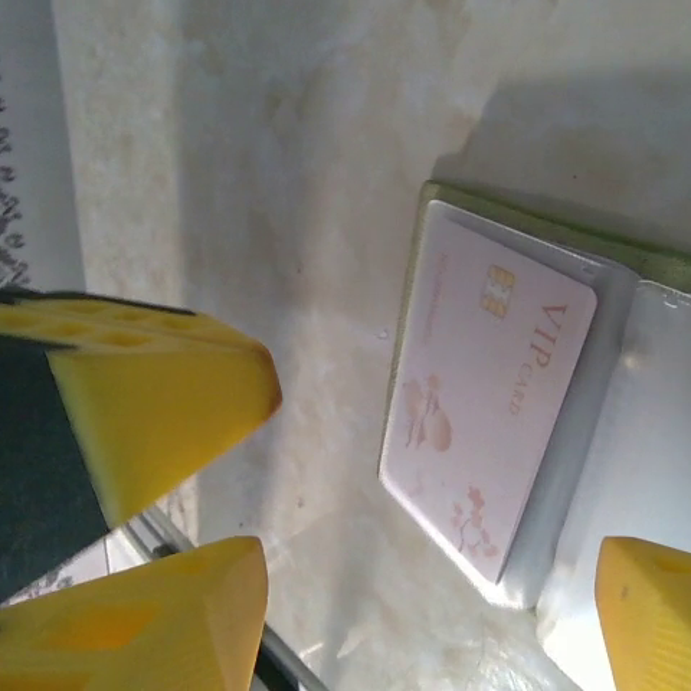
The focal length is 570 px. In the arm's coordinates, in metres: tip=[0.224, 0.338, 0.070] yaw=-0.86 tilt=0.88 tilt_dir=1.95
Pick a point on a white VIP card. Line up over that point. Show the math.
White VIP card: pixel (497, 323)
Going straight down, the gripper lands at: (623, 469)
Offset right in the picture ≈ -0.029 m
Offset up in the picture ≈ 0.033 m
Picture right, in the arm's axes = (cos(yaw), sin(yaw)) = (cos(-0.86), sin(-0.86)) = (0.652, -0.758)
Picture up, in the arm's axes = (-sin(yaw), cos(yaw)) = (0.758, 0.652)
Move = offset right * picture right + offset up * picture up = -0.029 * (0.652, -0.758) + 0.033 * (0.758, 0.652) = (0.006, 0.043) m
Goal = tip + move = (0.224, 0.338) + (0.006, 0.043) = (0.230, 0.381) m
Distance to move = sqrt(0.006^2 + 0.043^2) = 0.043 m
Already lined up (within 0.02 m)? 0.043 >= 0.02, so no
